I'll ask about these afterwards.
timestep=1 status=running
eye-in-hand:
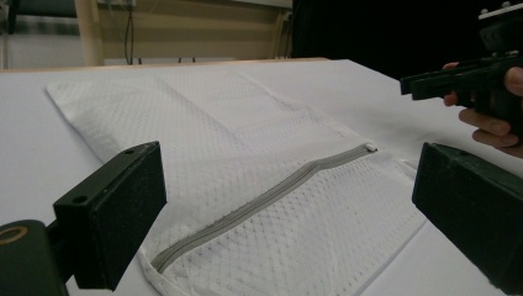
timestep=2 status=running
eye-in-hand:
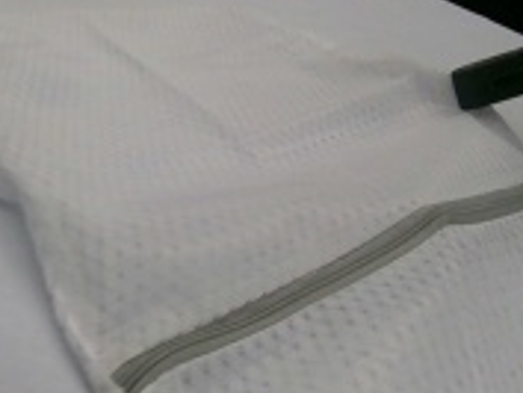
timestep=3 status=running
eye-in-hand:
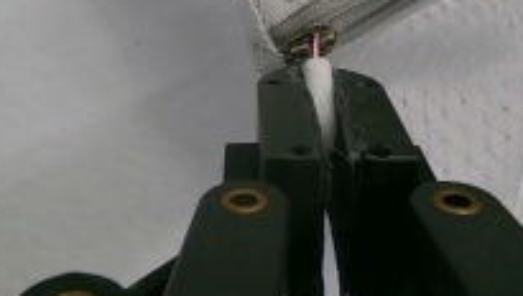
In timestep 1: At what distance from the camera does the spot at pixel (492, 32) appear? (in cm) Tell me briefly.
Around 32.8cm.
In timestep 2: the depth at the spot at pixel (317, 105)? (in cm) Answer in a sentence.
It's about 40.8cm away.
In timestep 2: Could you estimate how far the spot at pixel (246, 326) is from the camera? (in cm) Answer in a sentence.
It's about 23.6cm away.
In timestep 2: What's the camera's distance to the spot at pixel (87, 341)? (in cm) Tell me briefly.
Depth: 20.9cm.
